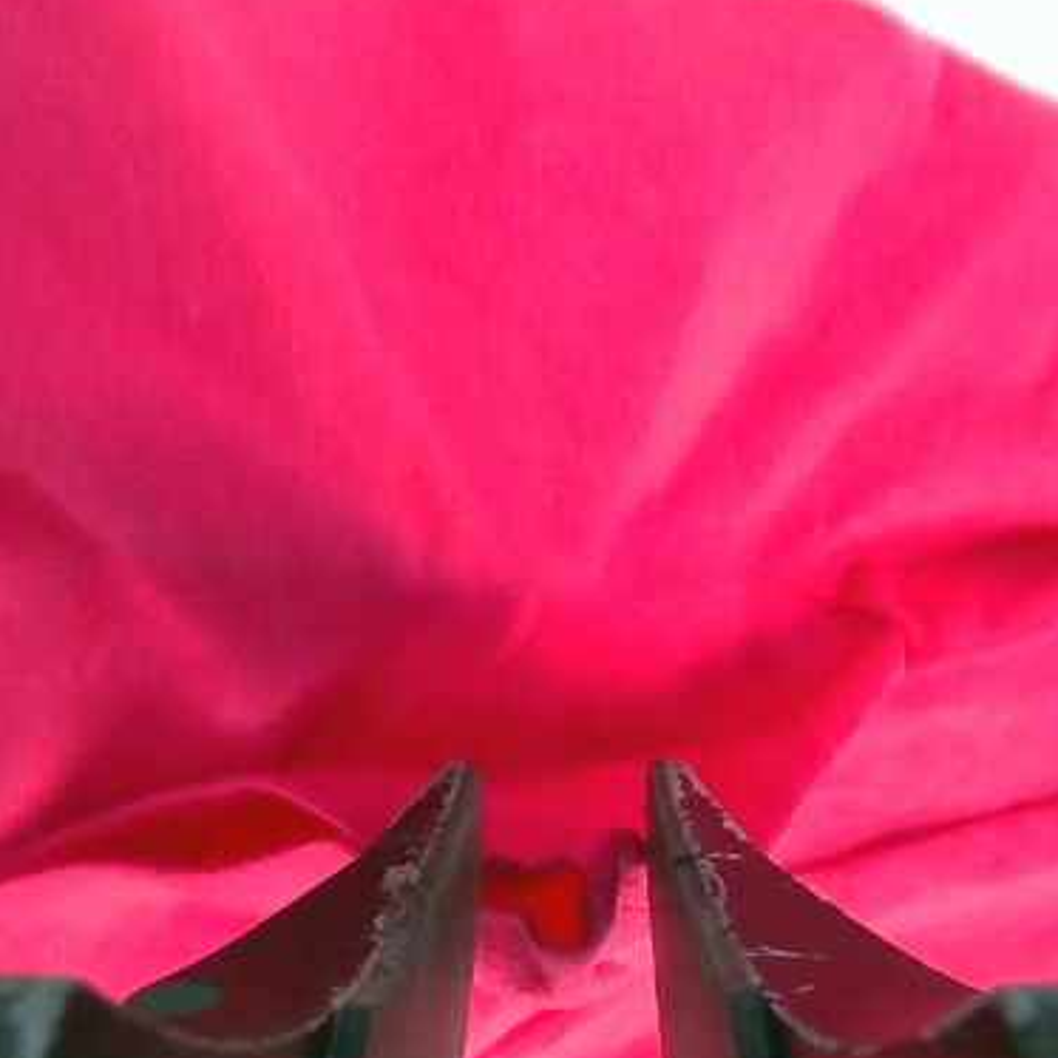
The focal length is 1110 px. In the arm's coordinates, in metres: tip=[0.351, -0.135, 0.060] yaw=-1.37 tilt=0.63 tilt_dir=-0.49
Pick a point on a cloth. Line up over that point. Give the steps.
Cloth: pixel (234, 398)
Going straight down, the gripper lands at: (453, 667)
Error right in the picture ≈ -0.031 m
Error up in the picture ≈ 0.048 m
Picture right, in the arm's axes = (cos(yaw), sin(yaw)) = (cos(-1.37), sin(-1.37)) = (0.199, -0.980)
Picture up, in the arm's axes = (-sin(yaw), cos(yaw)) = (0.980, 0.199)
Move = error right * picture right + error up * picture up = -0.031 * (0.199, -0.980) + 0.048 * (0.980, 0.199) = (0.041, 0.040) m
Target = tip + move = (0.351, -0.135) + (0.041, 0.040) = (0.392, -0.095) m
Distance to move = sqrt(0.041^2 + 0.040^2) = 0.057 m
Lined up before the move (within 0.02 m)? 0.057 >= 0.02, so no
